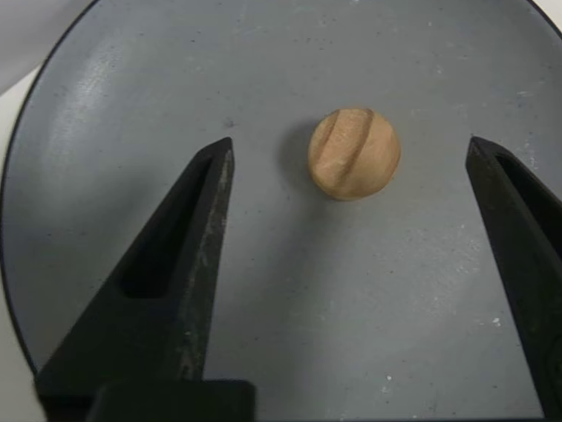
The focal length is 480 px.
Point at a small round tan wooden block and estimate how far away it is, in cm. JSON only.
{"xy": [354, 141], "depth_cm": 18.6}
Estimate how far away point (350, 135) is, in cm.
18.7
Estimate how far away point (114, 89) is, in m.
0.20
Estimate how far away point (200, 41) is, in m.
0.21
